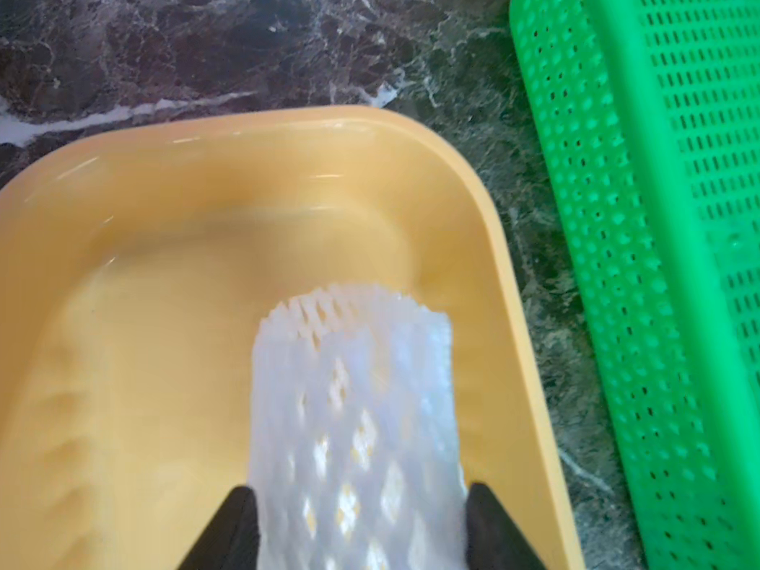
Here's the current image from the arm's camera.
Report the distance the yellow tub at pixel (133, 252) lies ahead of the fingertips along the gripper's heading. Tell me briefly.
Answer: 105 mm or so.
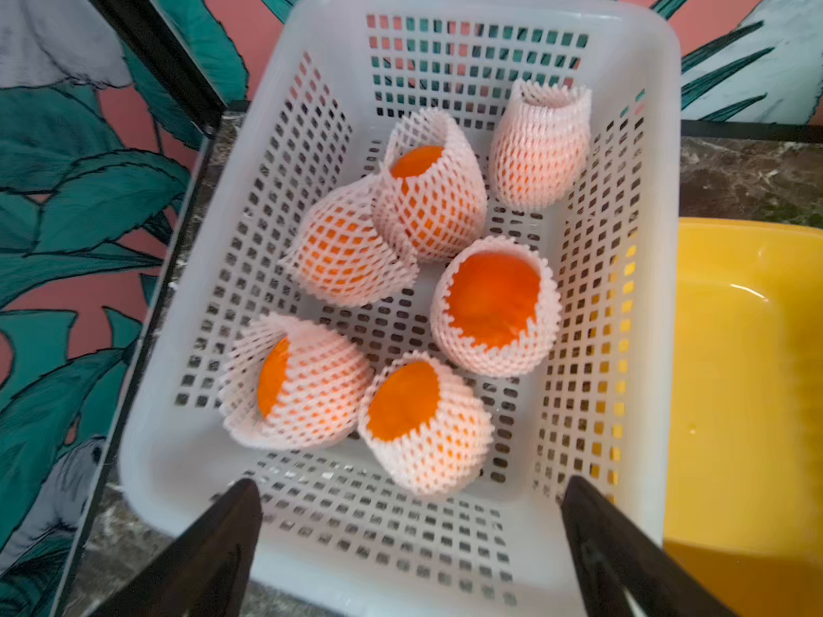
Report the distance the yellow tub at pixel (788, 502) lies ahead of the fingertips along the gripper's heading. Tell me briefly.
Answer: 86 mm or so.
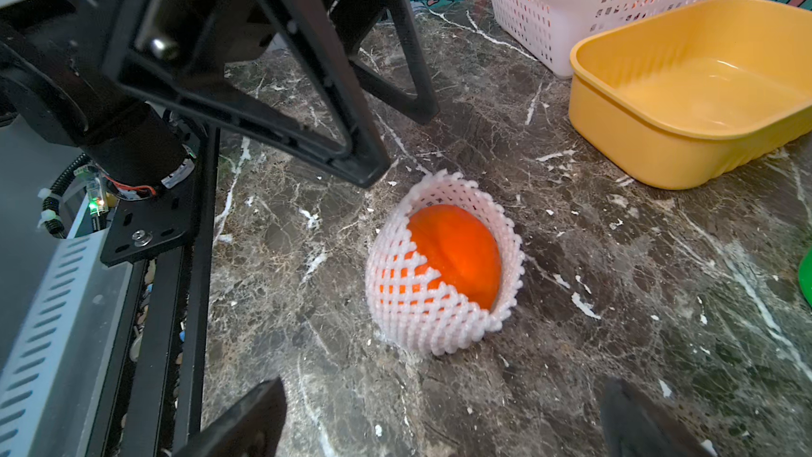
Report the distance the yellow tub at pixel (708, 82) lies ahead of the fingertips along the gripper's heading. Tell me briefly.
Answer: 320 mm or so.
